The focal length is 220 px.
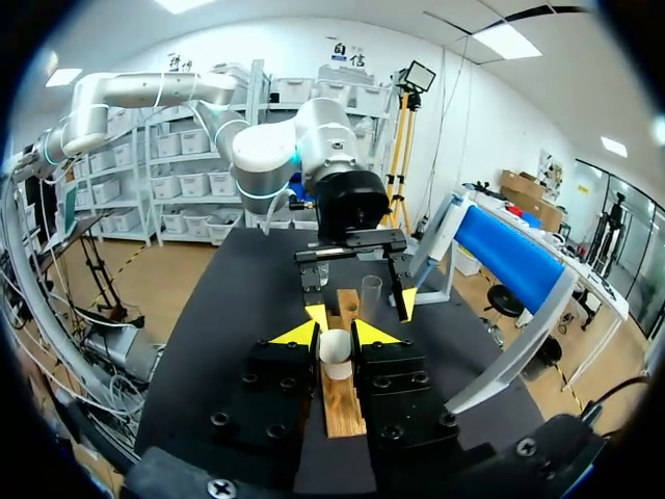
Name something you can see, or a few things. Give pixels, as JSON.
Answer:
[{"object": "smooth white stopper", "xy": [335, 348]}]

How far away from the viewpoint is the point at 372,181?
205 mm

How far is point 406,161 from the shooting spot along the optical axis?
6.372ft

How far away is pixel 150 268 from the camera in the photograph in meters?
1.537

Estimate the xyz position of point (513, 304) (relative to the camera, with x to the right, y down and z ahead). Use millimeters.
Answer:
(1198, 412, 1083)

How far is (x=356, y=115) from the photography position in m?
1.918

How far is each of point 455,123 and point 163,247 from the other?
3.778 m

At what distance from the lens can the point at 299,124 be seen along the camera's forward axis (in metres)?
0.316

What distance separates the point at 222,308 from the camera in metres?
0.414

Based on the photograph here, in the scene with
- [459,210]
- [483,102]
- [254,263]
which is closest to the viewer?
[459,210]

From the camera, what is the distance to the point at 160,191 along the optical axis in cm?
162.3

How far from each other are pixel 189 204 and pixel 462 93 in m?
3.578

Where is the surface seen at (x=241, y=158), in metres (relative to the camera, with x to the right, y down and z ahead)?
(-0.141, -0.126, 0.286)

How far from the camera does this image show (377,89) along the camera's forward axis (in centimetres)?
148.9

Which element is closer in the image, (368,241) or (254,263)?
(368,241)

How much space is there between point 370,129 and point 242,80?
4.180ft

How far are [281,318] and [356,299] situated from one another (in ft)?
0.542

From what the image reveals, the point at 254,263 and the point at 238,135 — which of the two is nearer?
the point at 238,135
